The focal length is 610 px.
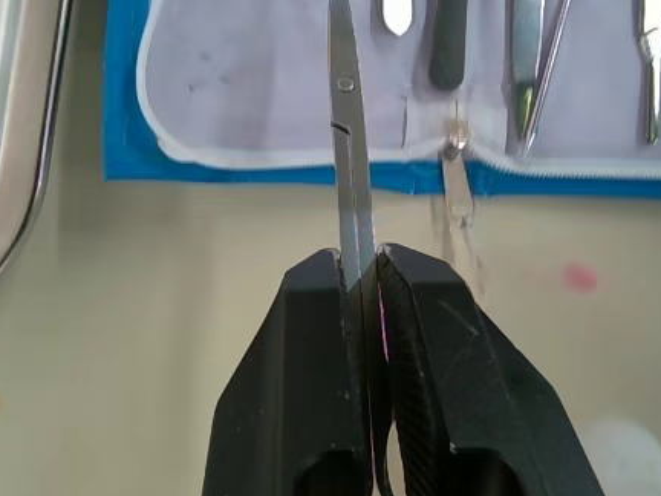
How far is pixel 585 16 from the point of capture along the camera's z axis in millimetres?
167

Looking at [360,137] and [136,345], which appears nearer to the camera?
[360,137]

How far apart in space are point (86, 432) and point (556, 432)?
0.448ft

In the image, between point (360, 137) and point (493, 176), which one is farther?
point (493, 176)

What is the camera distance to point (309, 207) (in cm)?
16.7

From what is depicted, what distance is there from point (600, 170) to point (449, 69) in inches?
1.97

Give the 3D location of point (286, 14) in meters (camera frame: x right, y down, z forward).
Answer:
(-0.012, -0.063, 0.158)

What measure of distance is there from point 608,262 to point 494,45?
0.229 ft

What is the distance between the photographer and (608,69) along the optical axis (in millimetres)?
168

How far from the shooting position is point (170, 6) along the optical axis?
157 mm

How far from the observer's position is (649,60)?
0.169 metres

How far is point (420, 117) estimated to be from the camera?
0.535ft

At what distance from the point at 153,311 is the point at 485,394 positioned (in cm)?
11.7

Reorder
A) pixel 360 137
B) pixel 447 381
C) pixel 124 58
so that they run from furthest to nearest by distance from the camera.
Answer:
pixel 124 58 → pixel 360 137 → pixel 447 381

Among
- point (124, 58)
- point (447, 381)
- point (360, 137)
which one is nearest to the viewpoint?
point (447, 381)

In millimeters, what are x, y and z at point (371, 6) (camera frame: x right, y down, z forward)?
(11, -66, 160)

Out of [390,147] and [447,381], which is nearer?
[447,381]

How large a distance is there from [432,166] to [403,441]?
0.099 m

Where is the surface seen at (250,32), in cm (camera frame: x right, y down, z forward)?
(-2.2, -5.8, 15.8)

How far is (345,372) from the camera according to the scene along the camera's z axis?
0.066 m

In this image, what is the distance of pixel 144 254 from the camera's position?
16.3cm

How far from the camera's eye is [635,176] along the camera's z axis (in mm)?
166

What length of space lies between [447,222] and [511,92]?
4.0 cm
